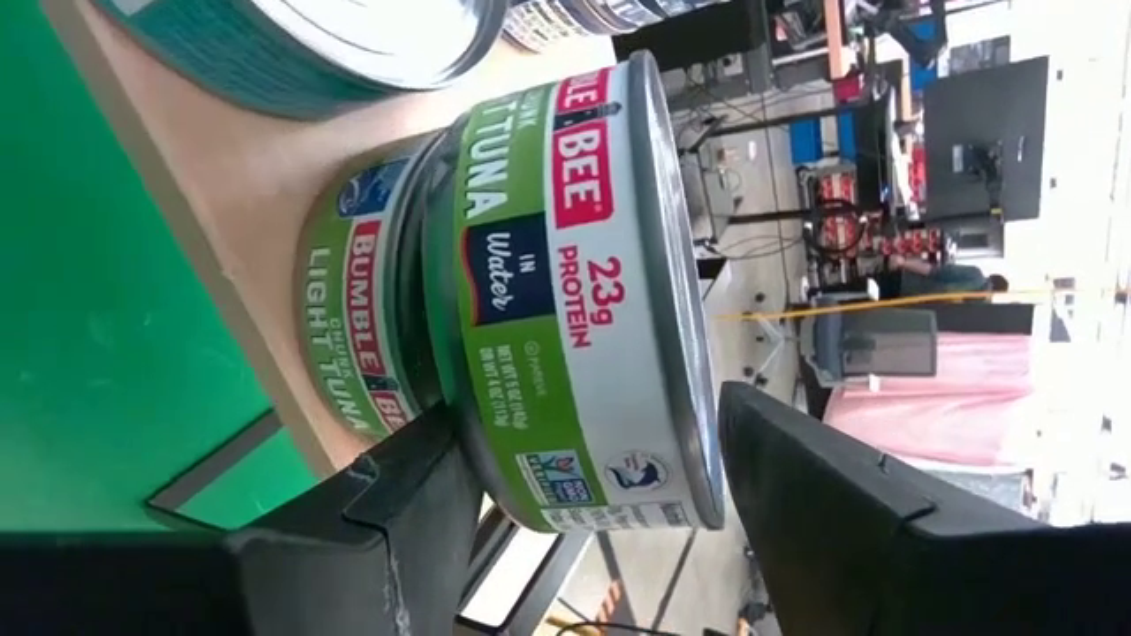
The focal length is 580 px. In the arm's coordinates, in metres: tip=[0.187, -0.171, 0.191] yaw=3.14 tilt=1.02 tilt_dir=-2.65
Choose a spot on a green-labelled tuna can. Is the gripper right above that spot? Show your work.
Green-labelled tuna can: pixel (566, 301)
Where the gripper would land: (165, 375)
Offset right in the image ≈ -0.029 m (as if seen from straight overhead; perspective puts the point's pixel right of the landing spot)
Offset up in the image ≈ 0.018 m
Image right, in the arm's axes = (cos(yaw), sin(yaw)) = (cos(3.14), sin(3.14)) = (-1.000, 0.002)
Image up, in the arm's axes = (-sin(yaw), cos(yaw)) = (-0.002, -1.000)
Move = offset right * image right + offset up * image up = -0.029 * (-1.000, 0.002) + 0.018 * (-0.002, -1.000) = (0.029, -0.018) m
New position = tip + move = (0.187, -0.171) + (0.029, -0.018) = (0.216, -0.189) m
Distance to move = sqrt(0.029^2 + (-0.018)^2) = 0.034 m
Lined up (within 0.02 m)? 0.034 >= 0.02, so no
